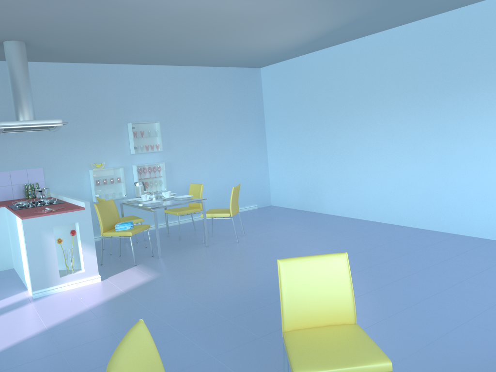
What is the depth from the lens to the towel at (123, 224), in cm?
491.1
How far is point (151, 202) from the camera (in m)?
5.205
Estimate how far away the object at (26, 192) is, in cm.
545.1
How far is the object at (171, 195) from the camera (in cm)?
588.3
